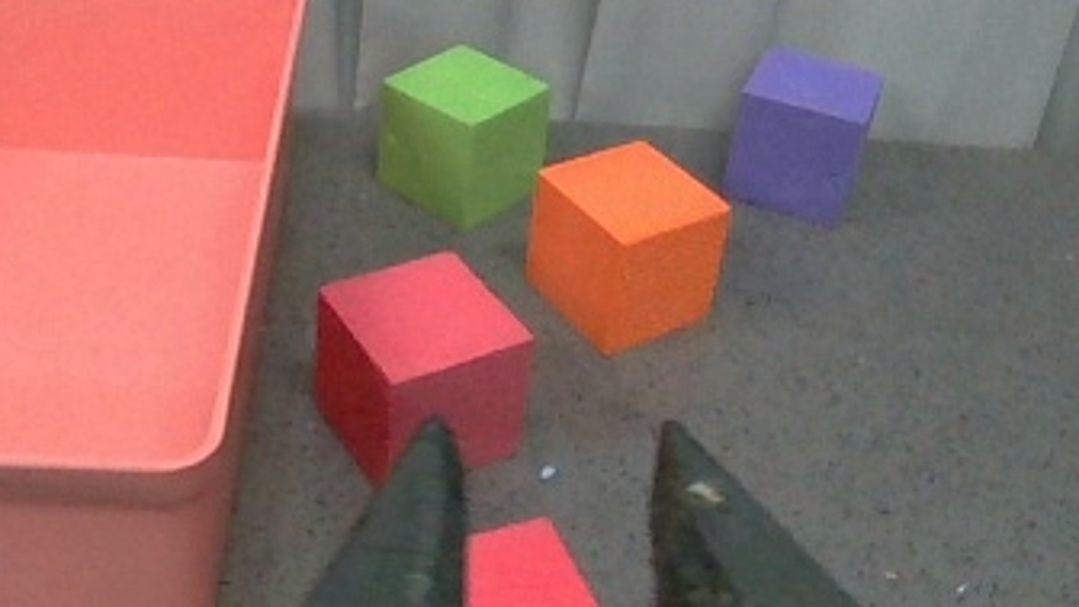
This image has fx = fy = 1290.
- If the photo were flipped upside down, which of the purple cube at <801, 126> or the orange cube at <631, 232> would end up nearer the bottom edge?
- the purple cube
- Would moving the orange cube at <631, 232> rightward in the camera view bring it horizontally closer to the purple cube at <801, 126>?
- yes
- To nest the orange cube at <631, 232> onto the purple cube at <801, 126>, which horizontal direction must the orange cube at <631, 232> move as the camera sees it: right or left?
- right
